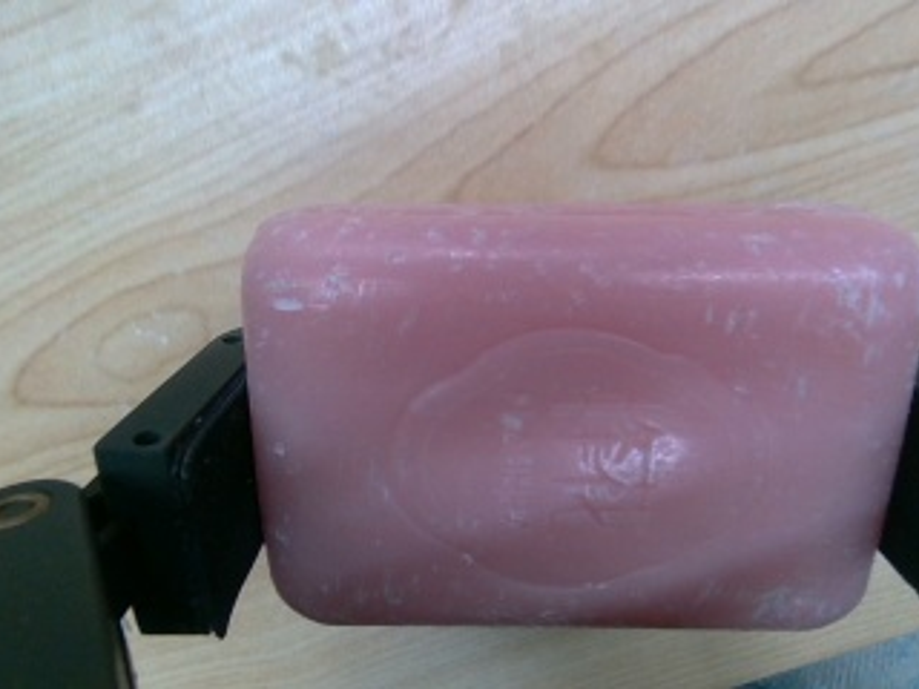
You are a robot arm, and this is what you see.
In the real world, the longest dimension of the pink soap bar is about 7cm.
